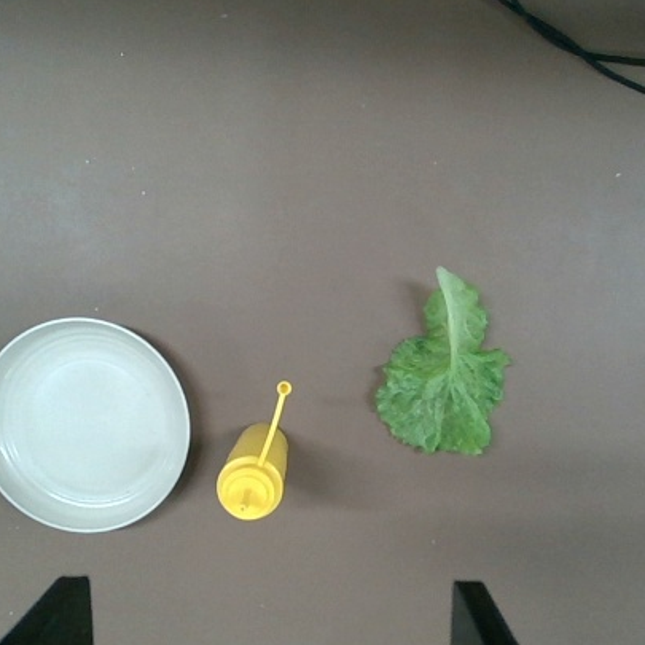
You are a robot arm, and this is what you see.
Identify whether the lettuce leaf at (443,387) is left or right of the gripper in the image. right
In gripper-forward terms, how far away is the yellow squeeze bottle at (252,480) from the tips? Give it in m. 0.265
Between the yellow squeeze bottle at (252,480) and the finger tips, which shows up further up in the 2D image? the yellow squeeze bottle at (252,480)
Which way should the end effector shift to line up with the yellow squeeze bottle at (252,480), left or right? left
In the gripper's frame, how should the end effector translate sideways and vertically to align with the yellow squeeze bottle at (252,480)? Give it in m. left 0.032, then down 0.048
